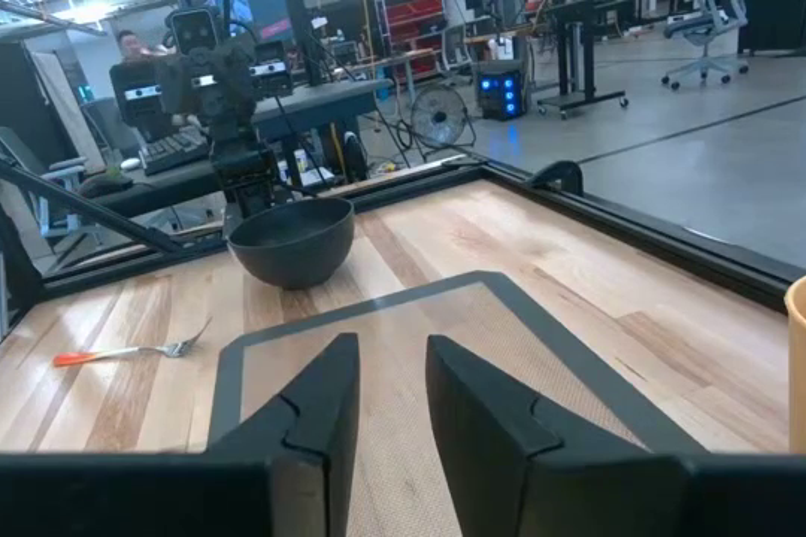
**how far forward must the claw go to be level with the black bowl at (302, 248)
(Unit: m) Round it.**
Close to 0.40 m.

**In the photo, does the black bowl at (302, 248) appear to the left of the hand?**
Yes

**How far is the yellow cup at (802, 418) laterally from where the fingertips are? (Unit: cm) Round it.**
Maybe 19 cm to the right.

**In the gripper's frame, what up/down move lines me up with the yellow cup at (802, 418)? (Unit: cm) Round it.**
The up/down move of the end effector in its own frame that lines it up with the yellow cup at (802, 418) is 8 cm down.

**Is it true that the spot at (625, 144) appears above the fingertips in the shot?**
Yes.

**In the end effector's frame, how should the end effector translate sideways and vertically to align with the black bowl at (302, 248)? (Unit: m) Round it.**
Go 0.06 m to the left and 0.10 m down.

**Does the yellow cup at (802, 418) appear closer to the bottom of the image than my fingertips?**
Yes.

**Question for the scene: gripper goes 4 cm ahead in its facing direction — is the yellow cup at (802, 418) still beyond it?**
Yes

